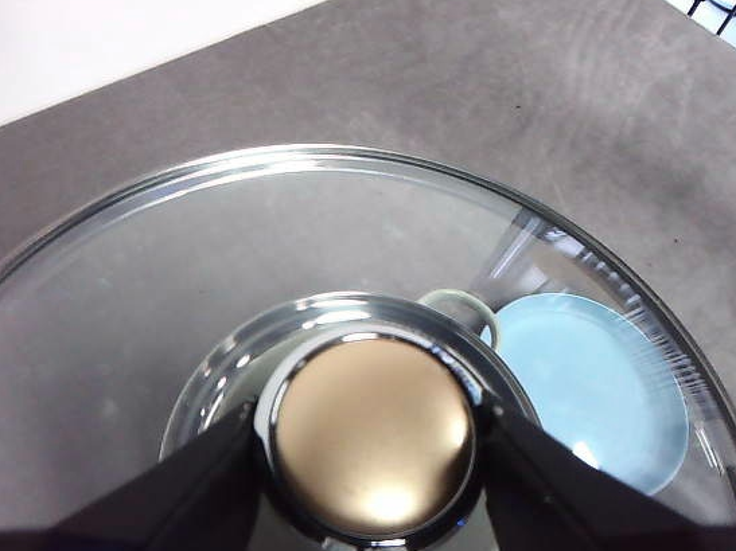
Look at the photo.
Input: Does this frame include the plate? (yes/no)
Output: Yes.
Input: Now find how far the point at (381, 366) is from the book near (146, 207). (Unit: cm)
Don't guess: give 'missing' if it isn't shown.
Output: missing
